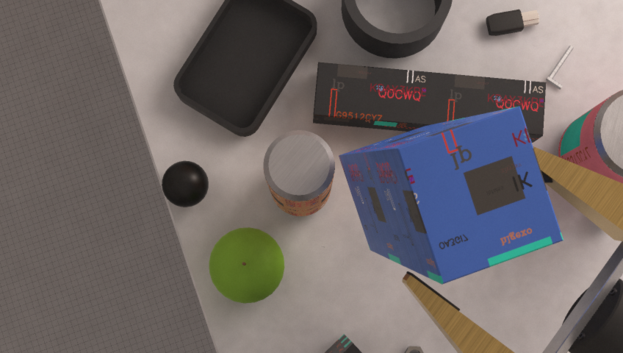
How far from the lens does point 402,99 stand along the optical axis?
2.552 ft

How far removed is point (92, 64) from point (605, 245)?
116.1 centimetres

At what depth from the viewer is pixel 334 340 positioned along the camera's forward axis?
788 millimetres

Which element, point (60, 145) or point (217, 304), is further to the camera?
point (60, 145)

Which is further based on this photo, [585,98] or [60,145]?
[60,145]

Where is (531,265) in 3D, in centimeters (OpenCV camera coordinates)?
(19.1, 7.8, 79.6)

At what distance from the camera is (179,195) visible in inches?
30.23

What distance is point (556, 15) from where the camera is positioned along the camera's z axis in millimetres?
826

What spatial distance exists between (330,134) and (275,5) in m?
0.13

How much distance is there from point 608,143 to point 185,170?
34.1 cm

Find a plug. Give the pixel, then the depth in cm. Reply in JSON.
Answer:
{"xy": [510, 21], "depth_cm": 81.3}

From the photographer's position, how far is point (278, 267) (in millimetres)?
751

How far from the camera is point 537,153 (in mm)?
566

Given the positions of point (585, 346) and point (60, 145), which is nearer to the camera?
point (585, 346)

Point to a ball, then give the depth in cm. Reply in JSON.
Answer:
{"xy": [185, 184], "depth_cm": 76.5}

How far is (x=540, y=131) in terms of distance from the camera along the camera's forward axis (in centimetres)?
77.4

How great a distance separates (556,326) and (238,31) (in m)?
0.38

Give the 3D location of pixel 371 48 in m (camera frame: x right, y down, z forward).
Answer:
(0.053, -0.112, 0.807)

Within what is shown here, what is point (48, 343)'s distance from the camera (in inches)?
64.74
